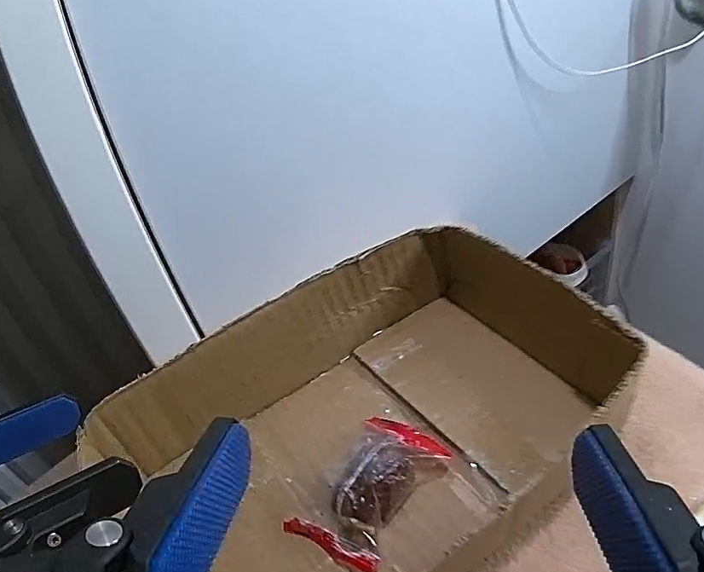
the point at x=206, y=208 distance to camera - 13.2 inches
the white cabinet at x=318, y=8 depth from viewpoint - 12.4 inches
